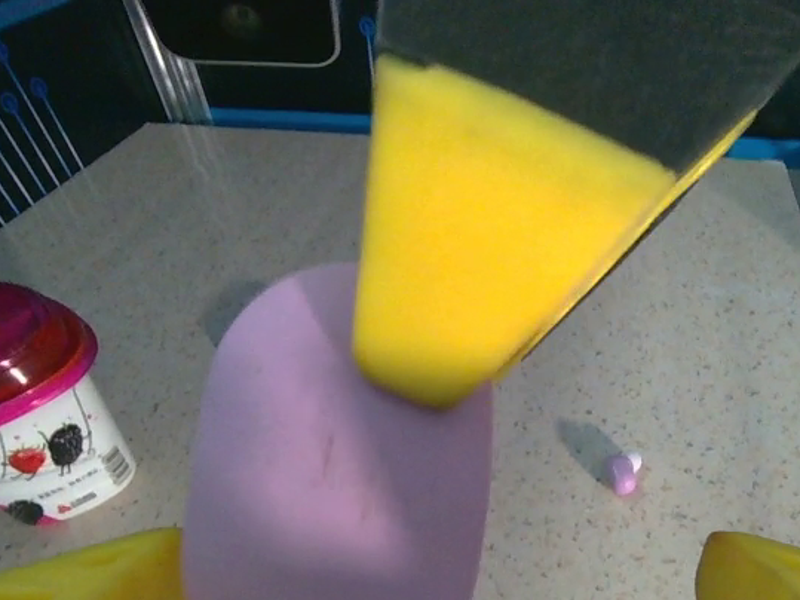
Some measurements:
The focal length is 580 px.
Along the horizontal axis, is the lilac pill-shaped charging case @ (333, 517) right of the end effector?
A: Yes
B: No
B
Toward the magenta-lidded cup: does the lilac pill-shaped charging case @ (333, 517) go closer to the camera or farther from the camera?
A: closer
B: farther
B
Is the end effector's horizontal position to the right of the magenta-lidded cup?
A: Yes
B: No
A
